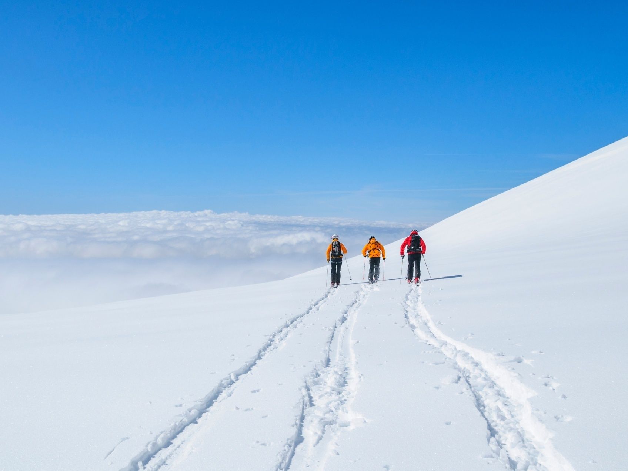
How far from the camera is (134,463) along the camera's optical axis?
11.7 feet

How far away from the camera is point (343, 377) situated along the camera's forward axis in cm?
527

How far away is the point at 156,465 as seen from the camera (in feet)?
11.5

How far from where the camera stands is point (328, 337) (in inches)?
290

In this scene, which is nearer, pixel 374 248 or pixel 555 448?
pixel 555 448

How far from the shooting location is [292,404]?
451cm

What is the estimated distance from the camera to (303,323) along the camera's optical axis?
8.72m

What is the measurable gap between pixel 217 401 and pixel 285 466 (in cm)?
164

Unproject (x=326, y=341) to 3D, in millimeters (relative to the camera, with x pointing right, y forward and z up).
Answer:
(231, 7096, -1910)

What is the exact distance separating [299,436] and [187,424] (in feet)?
4.09

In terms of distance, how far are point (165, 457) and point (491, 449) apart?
2.89 meters

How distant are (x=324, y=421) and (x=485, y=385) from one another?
2.05m

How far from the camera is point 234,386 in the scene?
16.9ft

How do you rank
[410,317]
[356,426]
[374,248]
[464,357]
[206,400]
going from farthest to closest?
1. [374,248]
2. [410,317]
3. [464,357]
4. [206,400]
5. [356,426]

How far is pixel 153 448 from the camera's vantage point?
3763 millimetres

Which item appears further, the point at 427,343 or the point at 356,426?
the point at 427,343

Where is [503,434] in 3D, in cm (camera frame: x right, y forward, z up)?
(175, 364, -185)

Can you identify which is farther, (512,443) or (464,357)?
(464,357)

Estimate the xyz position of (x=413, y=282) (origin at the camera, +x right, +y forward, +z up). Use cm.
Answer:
(364, 1440, -174)

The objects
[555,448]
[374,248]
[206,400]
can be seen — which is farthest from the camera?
[374,248]

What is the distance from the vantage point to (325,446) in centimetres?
362

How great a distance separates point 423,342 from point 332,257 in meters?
9.41

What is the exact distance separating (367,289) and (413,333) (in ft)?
22.1
